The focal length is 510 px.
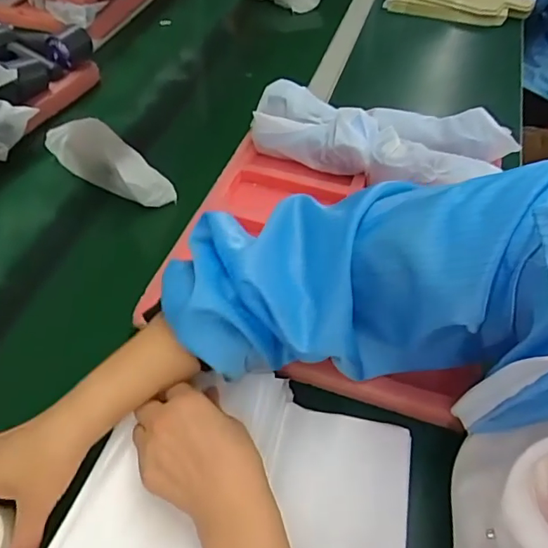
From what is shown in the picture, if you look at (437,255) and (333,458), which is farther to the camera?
(333,458)

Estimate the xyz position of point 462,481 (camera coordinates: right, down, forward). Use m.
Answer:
(0.132, 0.145, 0.353)

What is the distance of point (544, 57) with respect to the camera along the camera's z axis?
1.232 m

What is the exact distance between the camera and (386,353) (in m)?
0.430

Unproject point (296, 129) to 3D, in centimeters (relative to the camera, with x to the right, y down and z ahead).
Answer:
(2.9, -18.5, 64.9)

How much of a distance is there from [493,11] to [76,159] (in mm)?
890

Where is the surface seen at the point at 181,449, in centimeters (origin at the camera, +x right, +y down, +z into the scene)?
(-6.4, 12.2, 35.1)

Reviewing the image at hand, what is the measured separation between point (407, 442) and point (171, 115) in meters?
0.916

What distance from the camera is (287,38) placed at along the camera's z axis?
3.710 ft

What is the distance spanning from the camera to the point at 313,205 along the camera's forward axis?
40.9 centimetres

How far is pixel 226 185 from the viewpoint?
0.651 meters

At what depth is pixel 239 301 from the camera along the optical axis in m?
0.385

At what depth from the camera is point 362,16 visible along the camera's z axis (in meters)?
1.170

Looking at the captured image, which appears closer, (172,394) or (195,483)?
(195,483)

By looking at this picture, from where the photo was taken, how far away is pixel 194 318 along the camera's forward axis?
0.368 meters

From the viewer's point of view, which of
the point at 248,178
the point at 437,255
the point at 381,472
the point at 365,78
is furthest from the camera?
the point at 365,78

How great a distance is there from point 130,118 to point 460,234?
0.905m

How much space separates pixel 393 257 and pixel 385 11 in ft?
3.061

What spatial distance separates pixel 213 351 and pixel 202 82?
902 mm

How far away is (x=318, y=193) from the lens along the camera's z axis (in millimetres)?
633

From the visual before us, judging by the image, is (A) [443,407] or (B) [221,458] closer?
(B) [221,458]

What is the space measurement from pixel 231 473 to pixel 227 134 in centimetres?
97.5

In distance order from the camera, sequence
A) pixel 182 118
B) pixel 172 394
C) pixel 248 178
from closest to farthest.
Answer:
pixel 172 394 → pixel 248 178 → pixel 182 118
